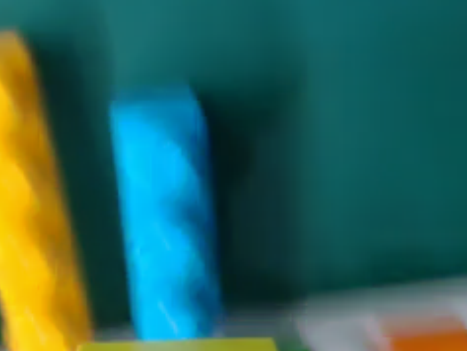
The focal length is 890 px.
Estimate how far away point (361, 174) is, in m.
0.369
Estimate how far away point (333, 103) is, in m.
0.361
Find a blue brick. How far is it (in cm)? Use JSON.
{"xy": [156, 121], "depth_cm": 31.1}
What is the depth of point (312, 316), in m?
0.368
